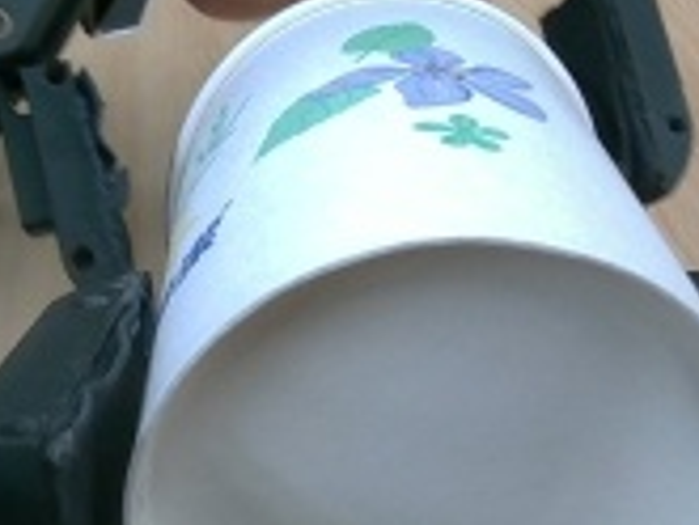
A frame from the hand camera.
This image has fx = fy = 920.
[request] Measured from the camera, is the point at (14, 251) farther than the paper cup at (442, 421)? (yes/no)
[reply] yes
[request] Between the point at (65, 361) and the paper cup at (442, 421), what's the distance? [mm] Roughly is fine.
[reply] 33 millimeters
[request] How far back from the lens is the point at (65, 361)? [mm] Roughly is fine.
[reply] 79 millimeters
